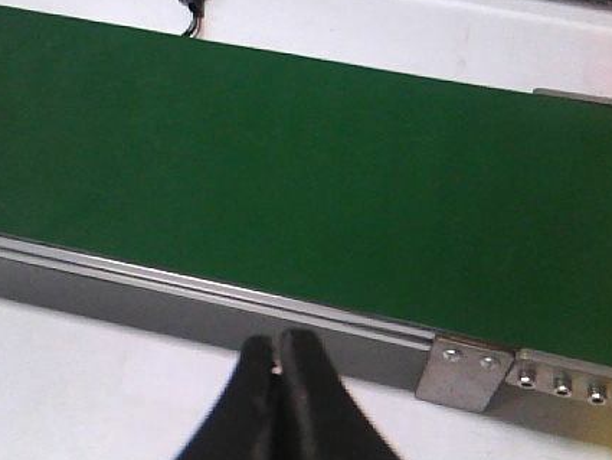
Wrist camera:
Q1. What distance is the point at (118, 371) from the camera at? [centimetres] Round it. Leave out the unit.
A1. 36

Q2. What's the z-distance of the point at (474, 105) from the camera? [centimetres] Round it. Leave out the unit.
A2. 37

Q3. Find the distance between the point at (190, 240) and the point at (278, 129). [centimetres] Round it. Leave out the unit.
A3. 8

Q4. Depth of the point at (498, 456) from the viewer? [centimetres] Round it. Leave out the unit.
A4. 34

